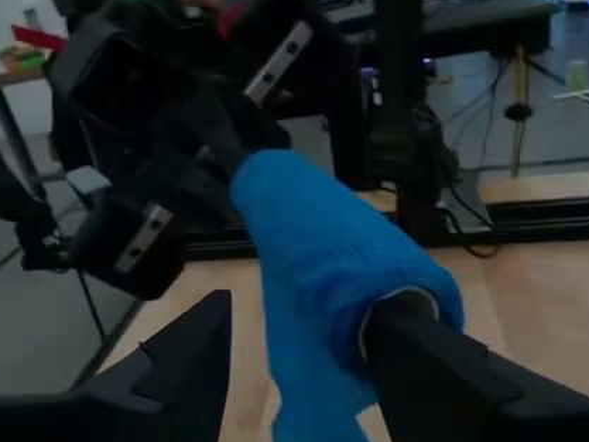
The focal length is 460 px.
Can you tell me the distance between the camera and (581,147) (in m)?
2.717

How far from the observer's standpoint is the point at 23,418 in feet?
0.108

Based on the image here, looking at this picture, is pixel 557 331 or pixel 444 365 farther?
pixel 557 331

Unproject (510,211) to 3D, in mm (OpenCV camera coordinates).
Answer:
(279, -12, 621)

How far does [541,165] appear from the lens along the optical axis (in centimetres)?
261.1

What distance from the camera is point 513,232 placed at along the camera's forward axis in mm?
580

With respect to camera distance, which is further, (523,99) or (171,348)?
(523,99)

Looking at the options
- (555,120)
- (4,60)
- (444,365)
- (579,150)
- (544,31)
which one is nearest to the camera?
(444,365)

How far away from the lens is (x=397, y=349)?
86 mm

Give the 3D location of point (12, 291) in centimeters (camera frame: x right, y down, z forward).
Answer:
(-143.9, 36.0, 218.7)

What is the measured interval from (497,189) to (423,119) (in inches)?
8.75

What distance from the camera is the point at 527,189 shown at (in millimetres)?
672

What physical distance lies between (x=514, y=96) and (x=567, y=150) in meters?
1.823

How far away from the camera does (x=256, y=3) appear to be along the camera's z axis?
22.4cm

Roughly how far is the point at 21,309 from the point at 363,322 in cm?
235.1

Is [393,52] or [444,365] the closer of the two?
[444,365]

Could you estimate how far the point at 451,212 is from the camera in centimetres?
60.1

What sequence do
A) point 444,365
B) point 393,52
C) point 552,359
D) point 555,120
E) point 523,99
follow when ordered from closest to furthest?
point 444,365, point 552,359, point 393,52, point 523,99, point 555,120

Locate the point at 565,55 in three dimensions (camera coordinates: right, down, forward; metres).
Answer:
(2.097, -1.285, 3.759)

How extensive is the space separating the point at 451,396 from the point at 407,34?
0.483m

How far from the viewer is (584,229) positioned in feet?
1.858

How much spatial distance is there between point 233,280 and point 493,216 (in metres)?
0.349

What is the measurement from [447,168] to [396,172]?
0.059 metres
